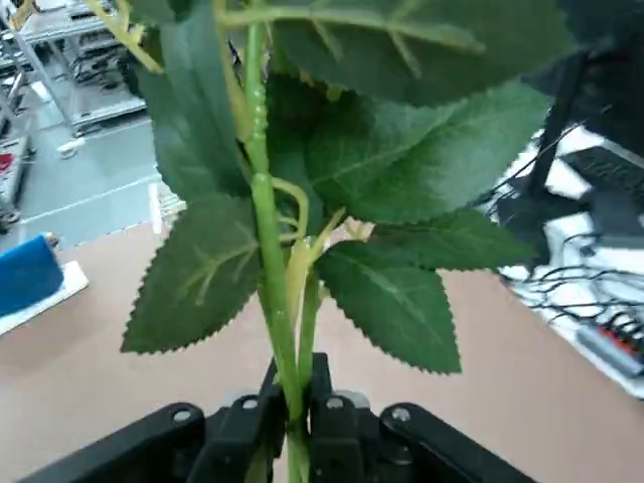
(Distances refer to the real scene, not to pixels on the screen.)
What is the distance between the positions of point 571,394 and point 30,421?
2.794 feet

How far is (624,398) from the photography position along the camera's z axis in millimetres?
559

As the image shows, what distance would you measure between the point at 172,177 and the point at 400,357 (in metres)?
0.076

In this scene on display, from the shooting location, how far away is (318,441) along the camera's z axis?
0.087 metres

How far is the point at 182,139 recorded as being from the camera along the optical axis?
0.314 ft

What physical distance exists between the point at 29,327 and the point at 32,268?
122 millimetres

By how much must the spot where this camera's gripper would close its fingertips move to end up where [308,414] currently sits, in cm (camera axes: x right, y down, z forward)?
(0.3, 0.2, -3.3)

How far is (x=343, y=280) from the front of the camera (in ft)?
0.361

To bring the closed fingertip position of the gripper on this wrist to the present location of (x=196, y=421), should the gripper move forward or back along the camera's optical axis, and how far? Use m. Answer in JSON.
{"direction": "back", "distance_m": 0.053}

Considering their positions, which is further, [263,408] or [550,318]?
[550,318]

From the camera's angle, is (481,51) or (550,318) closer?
(481,51)

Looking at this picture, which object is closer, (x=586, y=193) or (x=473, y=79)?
(x=473, y=79)

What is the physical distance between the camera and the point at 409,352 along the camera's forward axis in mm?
101

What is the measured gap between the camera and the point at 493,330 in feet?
2.185

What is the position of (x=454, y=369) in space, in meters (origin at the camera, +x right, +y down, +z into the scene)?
(0.033, 0.031, 0.099)

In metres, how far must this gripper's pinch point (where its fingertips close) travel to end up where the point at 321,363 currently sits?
0.021

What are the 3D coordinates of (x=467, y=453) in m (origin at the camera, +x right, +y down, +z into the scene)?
(0.033, 0.047, 0.088)

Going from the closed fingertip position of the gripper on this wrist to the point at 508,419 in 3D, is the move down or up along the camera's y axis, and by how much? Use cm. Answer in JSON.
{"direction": "down", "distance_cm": 19.6}

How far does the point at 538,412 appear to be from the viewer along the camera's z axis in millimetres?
558

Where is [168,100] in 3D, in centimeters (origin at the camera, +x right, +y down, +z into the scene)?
(-3.7, -3.5, 9.3)

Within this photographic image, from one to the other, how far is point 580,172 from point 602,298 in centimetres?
40.0

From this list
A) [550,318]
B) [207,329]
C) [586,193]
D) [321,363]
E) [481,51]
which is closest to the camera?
[481,51]

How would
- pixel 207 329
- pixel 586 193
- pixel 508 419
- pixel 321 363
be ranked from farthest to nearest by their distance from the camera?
pixel 586 193
pixel 508 419
pixel 321 363
pixel 207 329

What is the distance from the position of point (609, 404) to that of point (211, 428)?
654 mm

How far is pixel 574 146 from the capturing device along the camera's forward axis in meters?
1.039

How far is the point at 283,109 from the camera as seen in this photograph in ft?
0.328

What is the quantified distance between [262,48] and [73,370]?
80.0 cm
